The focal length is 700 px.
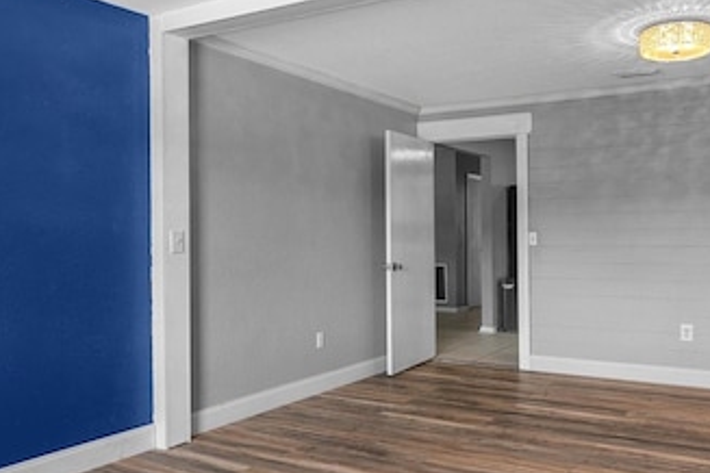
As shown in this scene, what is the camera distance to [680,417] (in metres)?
4.25

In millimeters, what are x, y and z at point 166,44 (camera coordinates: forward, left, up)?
(3908, 1015, 1045)

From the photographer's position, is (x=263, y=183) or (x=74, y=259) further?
(x=263, y=183)

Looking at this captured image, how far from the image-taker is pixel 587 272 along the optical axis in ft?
18.4

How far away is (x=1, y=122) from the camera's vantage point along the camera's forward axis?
129 inches

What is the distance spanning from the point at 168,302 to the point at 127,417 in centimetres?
63

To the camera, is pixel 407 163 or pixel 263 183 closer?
pixel 263 183

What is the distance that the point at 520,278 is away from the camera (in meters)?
5.91

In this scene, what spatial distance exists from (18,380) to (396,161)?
10.6 feet

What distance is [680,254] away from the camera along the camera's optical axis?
5199 millimetres

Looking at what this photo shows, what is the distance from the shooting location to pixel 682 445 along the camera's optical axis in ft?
12.1

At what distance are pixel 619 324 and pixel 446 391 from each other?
1528 millimetres

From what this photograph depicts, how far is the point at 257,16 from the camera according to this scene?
3525 mm

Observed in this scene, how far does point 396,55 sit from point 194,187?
61.7 inches

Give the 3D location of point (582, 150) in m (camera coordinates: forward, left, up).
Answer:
(5.62, -1.87, 0.70)

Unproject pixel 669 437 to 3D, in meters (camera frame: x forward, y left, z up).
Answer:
(3.85, -1.78, -1.13)

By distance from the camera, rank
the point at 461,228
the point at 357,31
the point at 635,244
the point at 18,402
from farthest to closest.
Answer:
the point at 461,228 → the point at 635,244 → the point at 357,31 → the point at 18,402

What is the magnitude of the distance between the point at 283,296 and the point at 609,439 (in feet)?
7.54

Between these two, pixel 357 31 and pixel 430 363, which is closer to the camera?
pixel 357 31

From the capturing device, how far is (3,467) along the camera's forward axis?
3.27m

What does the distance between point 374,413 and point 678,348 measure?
242 centimetres

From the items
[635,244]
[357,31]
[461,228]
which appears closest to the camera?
[357,31]

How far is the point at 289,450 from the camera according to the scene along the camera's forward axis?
12.6 feet
